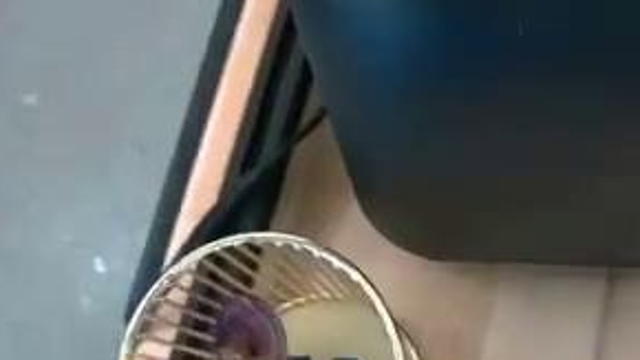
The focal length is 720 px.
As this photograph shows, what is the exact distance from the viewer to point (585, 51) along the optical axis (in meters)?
0.131

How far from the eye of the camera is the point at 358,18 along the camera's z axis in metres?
0.133

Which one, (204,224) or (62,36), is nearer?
(204,224)

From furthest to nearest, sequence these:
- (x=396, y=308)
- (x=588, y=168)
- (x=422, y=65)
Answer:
(x=396, y=308) → (x=588, y=168) → (x=422, y=65)

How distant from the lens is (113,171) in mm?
1271

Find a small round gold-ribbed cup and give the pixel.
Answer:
[257, 350]

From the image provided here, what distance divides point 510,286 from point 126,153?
3.567 ft

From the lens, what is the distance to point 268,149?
294mm

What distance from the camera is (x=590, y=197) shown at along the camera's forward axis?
19.5cm

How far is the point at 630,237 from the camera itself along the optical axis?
0.223m

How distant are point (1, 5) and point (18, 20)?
6.0cm

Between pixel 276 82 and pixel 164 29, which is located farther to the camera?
pixel 164 29

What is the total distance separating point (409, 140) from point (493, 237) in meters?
0.076

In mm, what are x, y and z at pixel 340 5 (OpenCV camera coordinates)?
(3, -31, 133)

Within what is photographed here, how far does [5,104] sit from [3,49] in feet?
0.391

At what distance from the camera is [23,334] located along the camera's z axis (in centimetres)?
121.2

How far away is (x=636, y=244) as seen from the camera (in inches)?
9.06

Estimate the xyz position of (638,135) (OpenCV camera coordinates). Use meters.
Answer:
(0.067, -0.009, 0.158)
